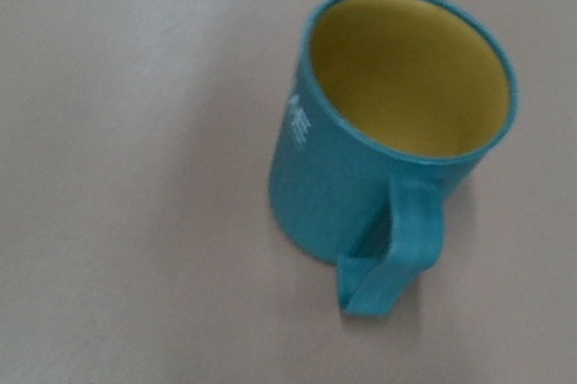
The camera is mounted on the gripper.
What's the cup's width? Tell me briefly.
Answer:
The real width of the cup is roughly 6.6 centimeters.
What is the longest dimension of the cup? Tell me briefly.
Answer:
The longest side of the cup is approximately 11.6 centimeters.
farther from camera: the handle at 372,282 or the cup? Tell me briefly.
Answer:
Comparing the cup and the handle at 372,282, the more distant object is the cup.
